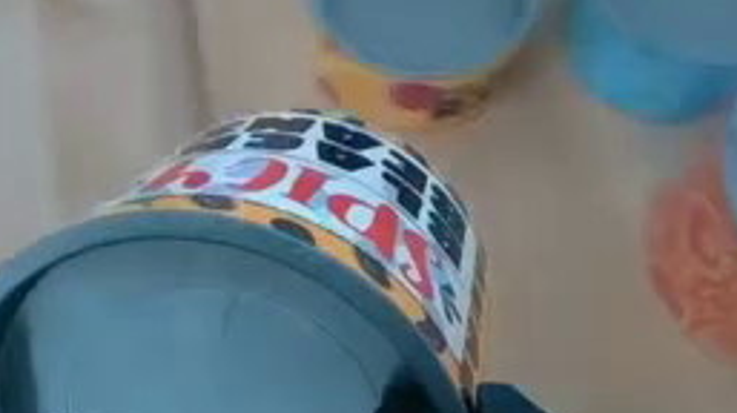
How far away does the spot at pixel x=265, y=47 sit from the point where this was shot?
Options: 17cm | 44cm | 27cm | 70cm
27cm
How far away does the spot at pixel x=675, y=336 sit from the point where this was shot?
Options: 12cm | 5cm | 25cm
25cm
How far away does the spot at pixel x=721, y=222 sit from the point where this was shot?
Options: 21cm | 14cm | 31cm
21cm
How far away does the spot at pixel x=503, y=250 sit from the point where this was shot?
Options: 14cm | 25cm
25cm
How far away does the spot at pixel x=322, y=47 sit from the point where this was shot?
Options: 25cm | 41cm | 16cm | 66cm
25cm
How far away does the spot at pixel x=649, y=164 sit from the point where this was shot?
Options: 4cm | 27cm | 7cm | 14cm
27cm
